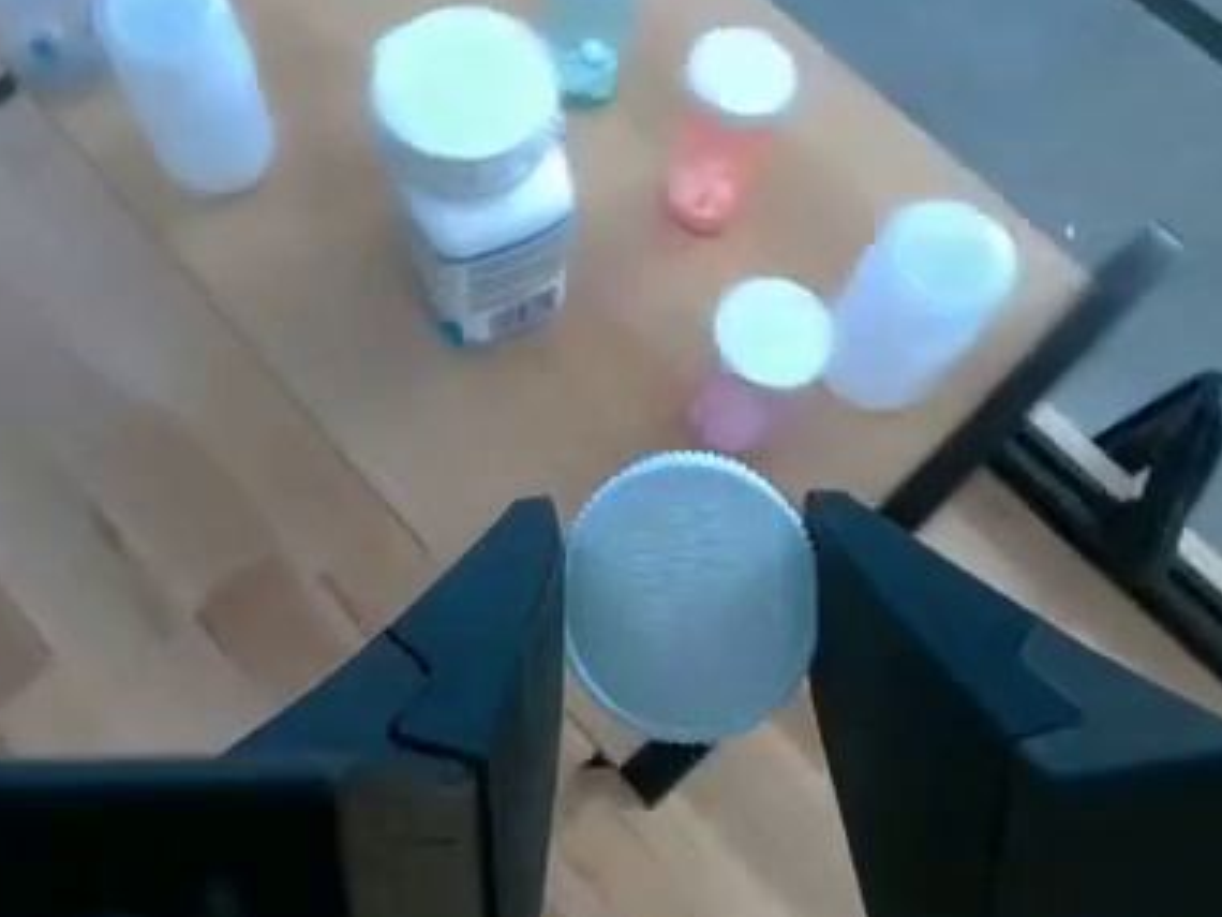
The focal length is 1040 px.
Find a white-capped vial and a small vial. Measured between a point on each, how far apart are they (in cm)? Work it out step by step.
White-capped vial: pixel (168, 27), depth ~ 24.6 cm
Small vial: pixel (741, 65), depth ~ 25.1 cm
Offset in the image plane ~ 13.7 cm
Depth offset = 25.1 - 24.6 = 0.5 cm
Distance = sqrt(offset in the image plane**2 + depth offset**2) = sqrt(13.7**2 + 0.5**2) = 13.7 cm
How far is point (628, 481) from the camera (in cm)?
10.3
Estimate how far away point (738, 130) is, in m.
0.253
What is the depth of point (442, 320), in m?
0.273
